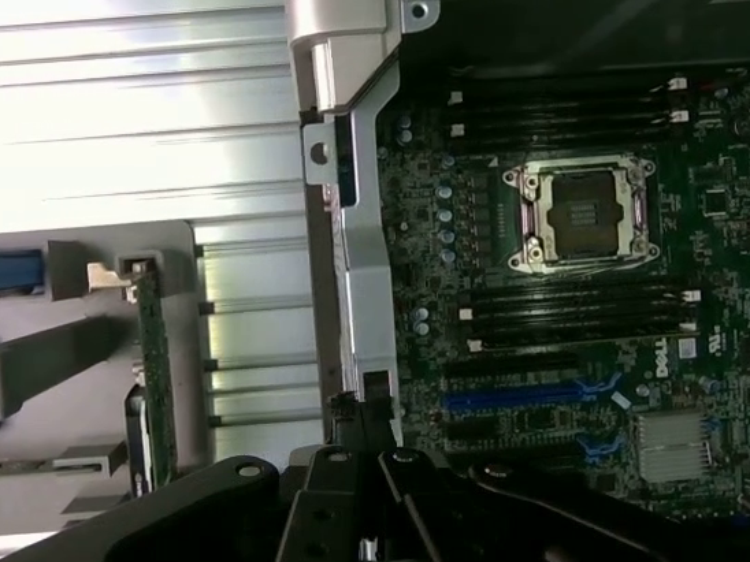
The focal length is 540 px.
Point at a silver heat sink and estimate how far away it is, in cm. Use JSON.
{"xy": [678, 446], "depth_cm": 35.1}
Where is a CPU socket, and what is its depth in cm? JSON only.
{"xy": [579, 215], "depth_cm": 34.9}
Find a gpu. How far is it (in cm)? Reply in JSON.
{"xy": [151, 364], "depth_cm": 29.7}
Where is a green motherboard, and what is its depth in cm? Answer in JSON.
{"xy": [713, 255], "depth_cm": 35.4}
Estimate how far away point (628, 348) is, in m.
0.354
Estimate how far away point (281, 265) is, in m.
0.367
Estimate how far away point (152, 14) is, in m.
0.361
